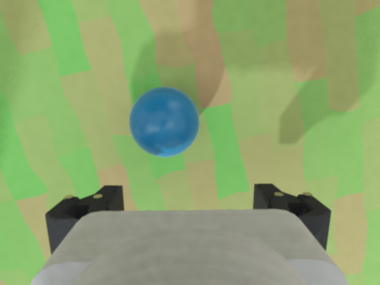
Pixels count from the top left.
The z-distance from the camera to the ball near (164, 121) is 14 centimetres.
Of point (112, 51) and point (29, 192), the one with the larger depth is point (29, 192).
From where the picture was taken, point (193, 164) is about 19 centimetres away.
